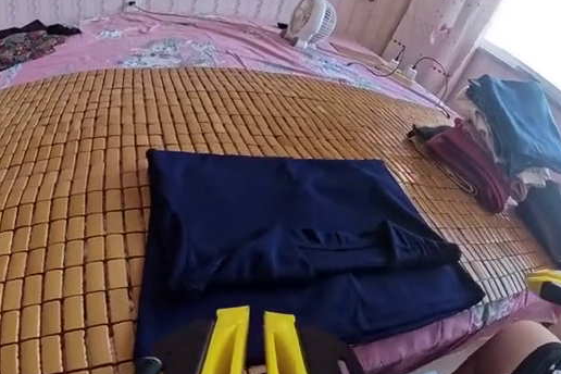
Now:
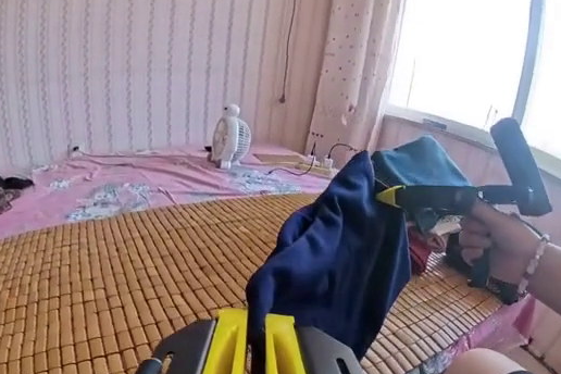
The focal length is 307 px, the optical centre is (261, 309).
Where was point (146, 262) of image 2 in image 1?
[212, 117]
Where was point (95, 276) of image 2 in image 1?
[151, 122]
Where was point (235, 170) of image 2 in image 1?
[311, 52]
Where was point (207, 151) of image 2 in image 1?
[280, 28]
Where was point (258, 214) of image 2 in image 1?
[337, 99]
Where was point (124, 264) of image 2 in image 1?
[186, 115]
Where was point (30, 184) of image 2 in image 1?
[77, 32]
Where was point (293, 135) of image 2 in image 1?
[373, 36]
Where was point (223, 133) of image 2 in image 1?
[306, 11]
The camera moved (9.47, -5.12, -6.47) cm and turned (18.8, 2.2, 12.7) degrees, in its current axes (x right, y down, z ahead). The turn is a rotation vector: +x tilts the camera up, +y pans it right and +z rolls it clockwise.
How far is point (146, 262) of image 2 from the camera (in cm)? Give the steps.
Match in image 1: (212, 117)
Lens distortion: too large to triangulate
Depth by eye ≈ 72.8 cm
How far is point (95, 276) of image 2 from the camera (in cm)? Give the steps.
Match in image 1: (151, 122)
Lens distortion: too large to triangulate
Depth by eye ≈ 65.9 cm
